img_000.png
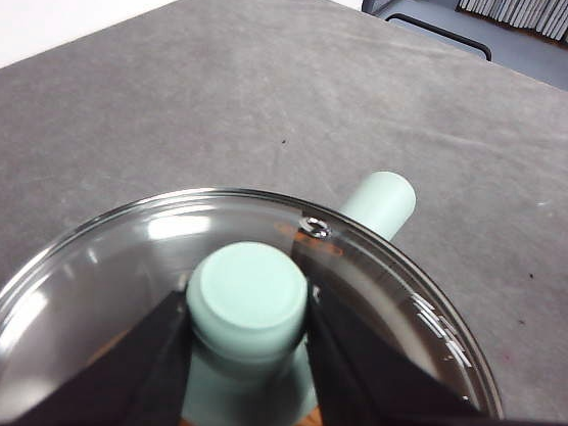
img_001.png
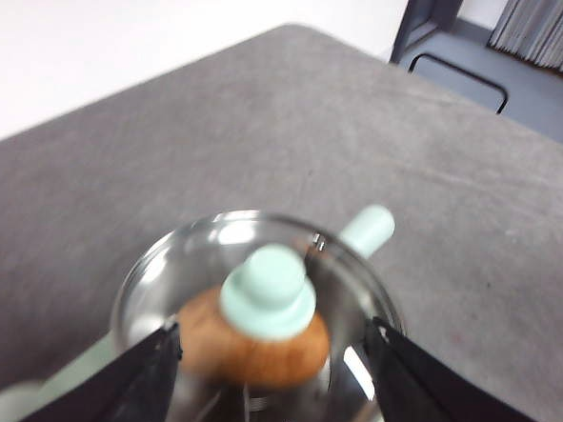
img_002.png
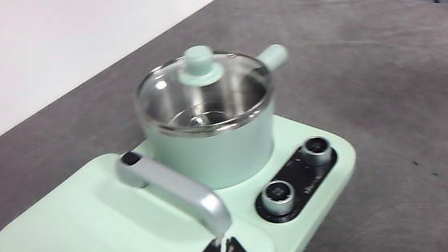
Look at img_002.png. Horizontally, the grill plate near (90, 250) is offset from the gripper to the left.
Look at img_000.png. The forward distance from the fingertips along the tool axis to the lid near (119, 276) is 4 cm.
